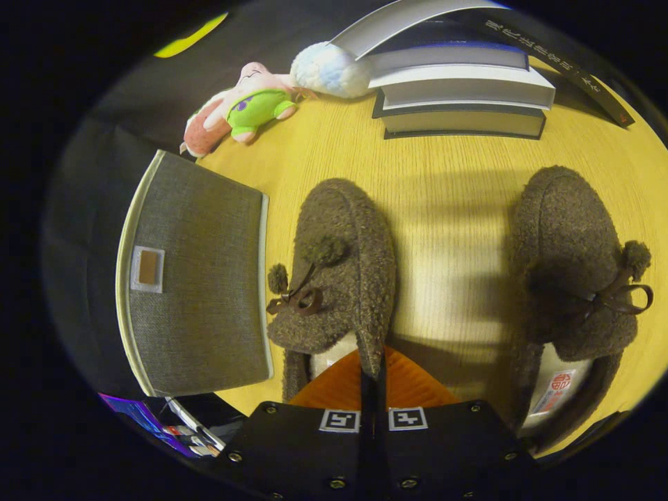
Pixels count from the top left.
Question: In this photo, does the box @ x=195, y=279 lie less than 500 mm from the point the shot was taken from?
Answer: yes

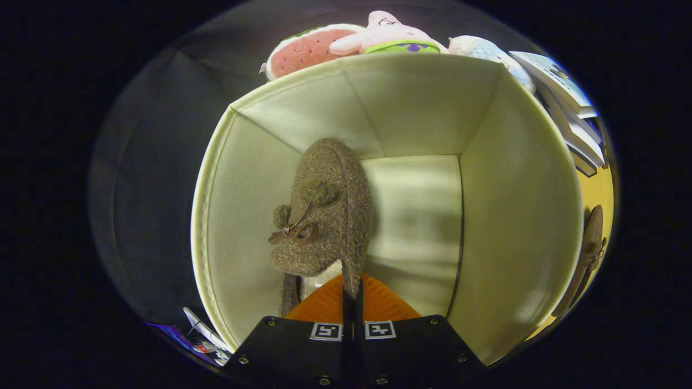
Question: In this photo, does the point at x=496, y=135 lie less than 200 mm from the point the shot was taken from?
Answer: yes

